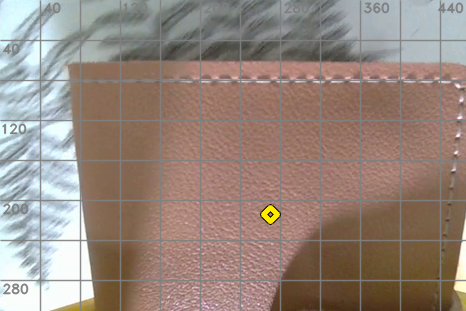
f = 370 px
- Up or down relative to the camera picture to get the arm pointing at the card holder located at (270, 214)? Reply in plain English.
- Nudge it up.
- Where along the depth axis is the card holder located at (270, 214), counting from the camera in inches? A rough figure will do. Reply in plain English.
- I'd estimate 3 inches.
